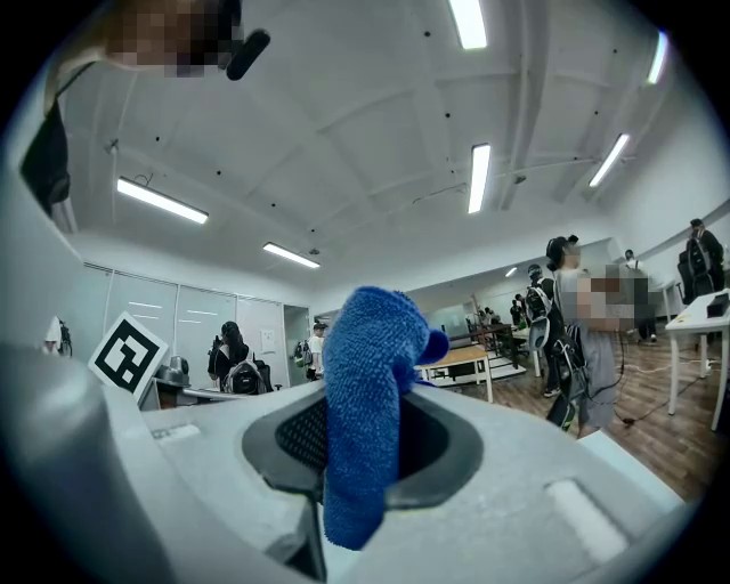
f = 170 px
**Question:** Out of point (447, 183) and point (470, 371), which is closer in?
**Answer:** point (447, 183)

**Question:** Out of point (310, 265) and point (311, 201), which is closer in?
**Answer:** point (311, 201)

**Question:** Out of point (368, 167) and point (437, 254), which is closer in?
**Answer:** point (368, 167)

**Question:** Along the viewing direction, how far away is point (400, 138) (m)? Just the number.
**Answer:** 1.83

